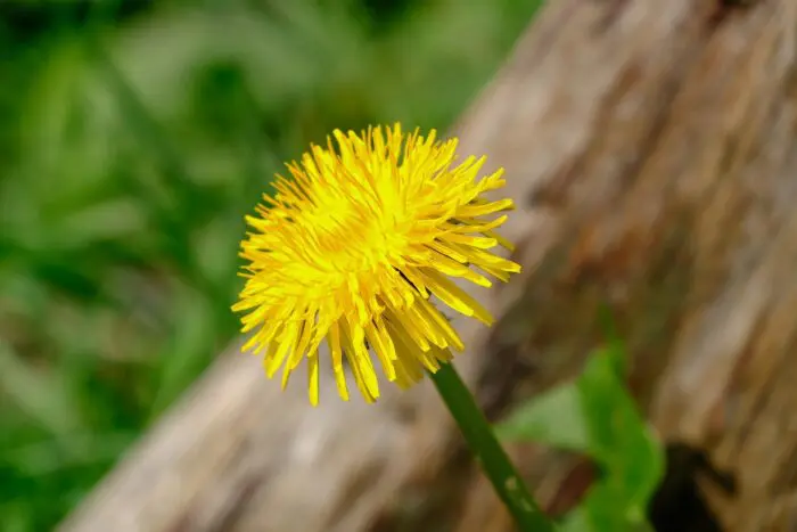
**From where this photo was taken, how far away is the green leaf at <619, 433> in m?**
0.186 m.

